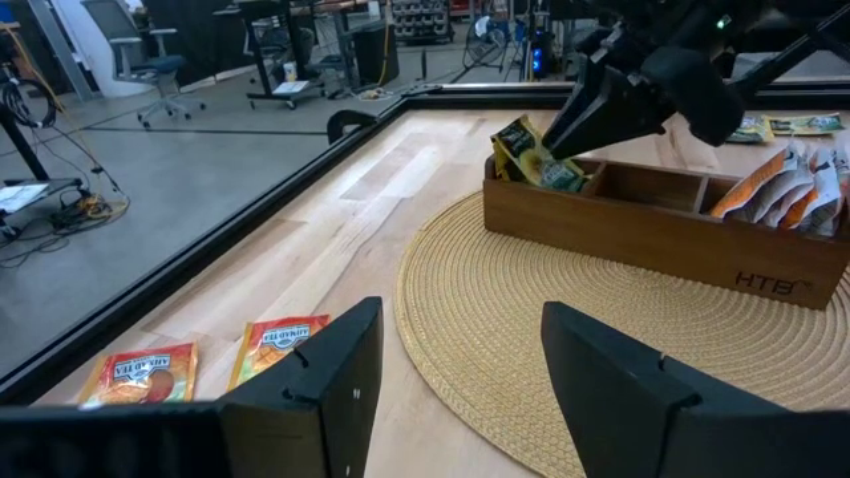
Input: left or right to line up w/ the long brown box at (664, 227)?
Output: right
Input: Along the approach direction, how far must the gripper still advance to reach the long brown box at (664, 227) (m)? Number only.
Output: 0.186
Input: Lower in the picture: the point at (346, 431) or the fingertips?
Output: the point at (346, 431)
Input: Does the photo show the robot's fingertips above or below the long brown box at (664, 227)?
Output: below
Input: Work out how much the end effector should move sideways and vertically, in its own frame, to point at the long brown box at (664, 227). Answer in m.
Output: right by 0.153, then down by 0.036
